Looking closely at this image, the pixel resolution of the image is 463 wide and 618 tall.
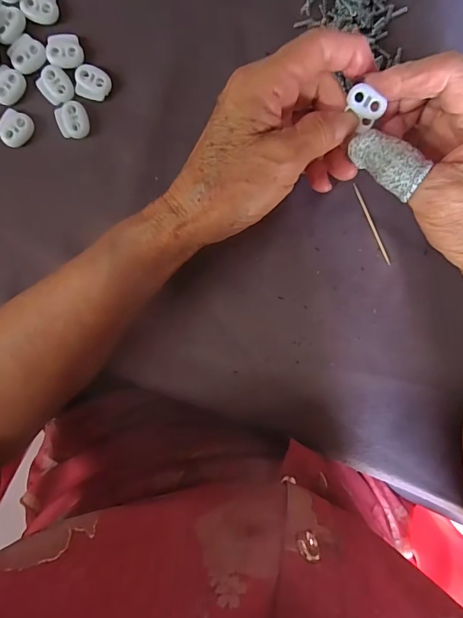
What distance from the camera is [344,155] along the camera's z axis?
0.767 feet

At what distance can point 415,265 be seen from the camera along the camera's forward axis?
0.278m

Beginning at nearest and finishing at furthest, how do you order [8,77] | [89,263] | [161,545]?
[161,545]
[89,263]
[8,77]

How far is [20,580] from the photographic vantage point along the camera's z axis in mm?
159

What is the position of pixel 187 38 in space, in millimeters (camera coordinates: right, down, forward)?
(-28, -175, 258)

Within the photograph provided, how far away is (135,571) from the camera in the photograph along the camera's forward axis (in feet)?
0.560

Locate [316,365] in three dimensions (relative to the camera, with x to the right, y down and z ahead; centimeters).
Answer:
(6.2, 4.1, 28.5)

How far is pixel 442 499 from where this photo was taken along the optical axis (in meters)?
0.304

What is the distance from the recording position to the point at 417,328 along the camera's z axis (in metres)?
0.283

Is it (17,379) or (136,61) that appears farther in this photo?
(136,61)

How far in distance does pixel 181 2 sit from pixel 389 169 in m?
0.174

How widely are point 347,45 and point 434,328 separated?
190mm

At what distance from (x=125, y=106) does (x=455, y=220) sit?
213 millimetres

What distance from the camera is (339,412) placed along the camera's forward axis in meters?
0.289

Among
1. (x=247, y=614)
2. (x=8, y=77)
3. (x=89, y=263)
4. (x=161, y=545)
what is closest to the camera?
(x=247, y=614)

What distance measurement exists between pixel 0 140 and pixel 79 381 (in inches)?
6.39

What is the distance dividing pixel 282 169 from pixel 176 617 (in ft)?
0.669

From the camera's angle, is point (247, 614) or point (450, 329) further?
point (450, 329)

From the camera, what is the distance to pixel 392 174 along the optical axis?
0.213 meters

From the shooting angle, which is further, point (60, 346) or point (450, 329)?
point (450, 329)

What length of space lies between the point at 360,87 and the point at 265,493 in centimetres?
23.0

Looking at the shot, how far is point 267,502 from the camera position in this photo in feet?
0.675

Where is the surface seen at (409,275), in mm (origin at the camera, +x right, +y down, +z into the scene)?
(128, -24, 279)
